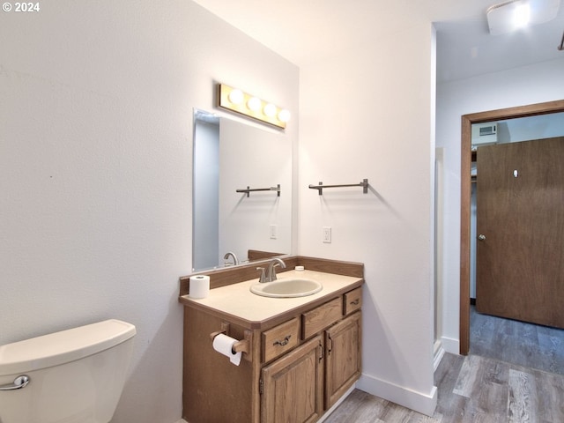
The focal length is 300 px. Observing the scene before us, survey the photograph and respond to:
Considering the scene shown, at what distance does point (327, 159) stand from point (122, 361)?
1751 millimetres

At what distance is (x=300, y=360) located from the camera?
4.99 feet

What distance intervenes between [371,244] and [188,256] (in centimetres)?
119

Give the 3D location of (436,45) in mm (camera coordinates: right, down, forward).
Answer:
(1085, -1165, 2133)

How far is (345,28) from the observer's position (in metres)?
1.92

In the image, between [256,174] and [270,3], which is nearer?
[270,3]

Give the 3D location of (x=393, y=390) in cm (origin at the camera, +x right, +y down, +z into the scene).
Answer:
(72, 116, 197)

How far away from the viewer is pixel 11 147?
1.10 metres

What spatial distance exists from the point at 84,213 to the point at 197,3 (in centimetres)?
128

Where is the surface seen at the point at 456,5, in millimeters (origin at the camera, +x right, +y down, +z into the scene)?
(975, -1147, 1694)

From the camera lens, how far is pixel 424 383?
1.87 metres

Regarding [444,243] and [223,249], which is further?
[444,243]

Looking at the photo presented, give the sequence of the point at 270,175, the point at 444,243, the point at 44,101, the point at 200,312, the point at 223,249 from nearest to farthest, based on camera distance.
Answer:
the point at 44,101, the point at 200,312, the point at 223,249, the point at 270,175, the point at 444,243

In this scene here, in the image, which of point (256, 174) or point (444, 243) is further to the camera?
point (444, 243)

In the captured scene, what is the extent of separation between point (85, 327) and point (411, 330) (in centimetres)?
177

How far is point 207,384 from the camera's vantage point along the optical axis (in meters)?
1.50

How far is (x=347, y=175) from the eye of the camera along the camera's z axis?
218 centimetres

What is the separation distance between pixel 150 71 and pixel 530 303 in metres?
4.10

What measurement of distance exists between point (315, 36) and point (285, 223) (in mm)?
1302

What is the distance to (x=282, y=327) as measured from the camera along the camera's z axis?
1.40m

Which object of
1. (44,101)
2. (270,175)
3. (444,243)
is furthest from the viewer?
(444,243)

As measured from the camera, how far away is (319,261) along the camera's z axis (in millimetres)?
2285

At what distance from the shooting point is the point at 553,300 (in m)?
3.13
